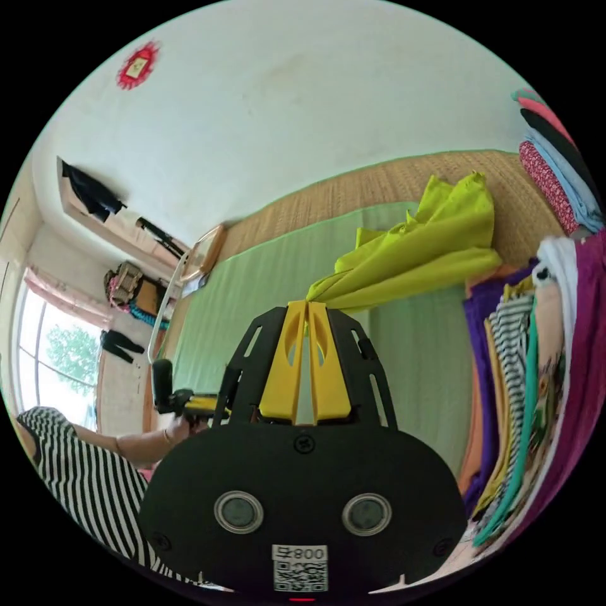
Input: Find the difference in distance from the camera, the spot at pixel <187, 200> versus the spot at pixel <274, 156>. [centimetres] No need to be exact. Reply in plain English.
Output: 24 cm behind.
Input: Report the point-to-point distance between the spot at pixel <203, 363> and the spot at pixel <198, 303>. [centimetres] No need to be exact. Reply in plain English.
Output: The distance is about 40 cm.
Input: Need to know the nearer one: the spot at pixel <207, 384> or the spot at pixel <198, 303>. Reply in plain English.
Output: It's the spot at pixel <207, 384>.
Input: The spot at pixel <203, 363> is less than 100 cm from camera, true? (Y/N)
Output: Y
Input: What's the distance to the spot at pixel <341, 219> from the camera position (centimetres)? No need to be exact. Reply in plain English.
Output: The spot at pixel <341, 219> sits about 56 cm away.
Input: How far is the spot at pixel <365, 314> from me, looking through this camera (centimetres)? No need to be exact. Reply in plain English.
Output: Looks like 39 cm.
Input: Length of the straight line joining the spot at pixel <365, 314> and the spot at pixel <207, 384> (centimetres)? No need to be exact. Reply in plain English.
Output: Approximately 64 cm.
